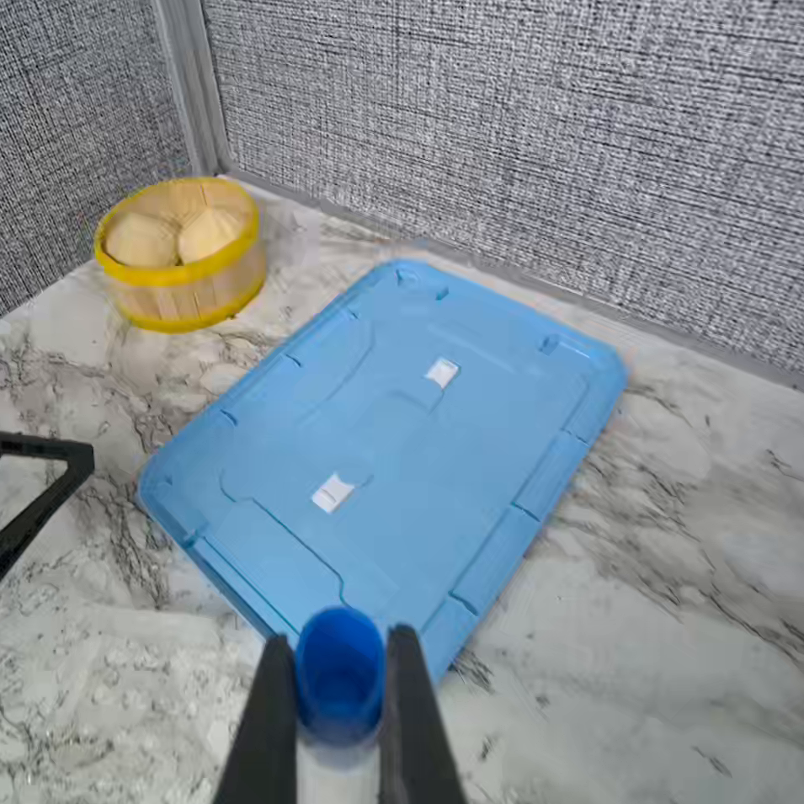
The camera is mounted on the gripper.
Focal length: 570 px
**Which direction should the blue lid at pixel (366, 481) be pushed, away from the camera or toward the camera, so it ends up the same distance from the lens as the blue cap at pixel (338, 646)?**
toward the camera

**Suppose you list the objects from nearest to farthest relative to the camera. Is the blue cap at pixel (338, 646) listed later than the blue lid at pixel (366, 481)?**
no

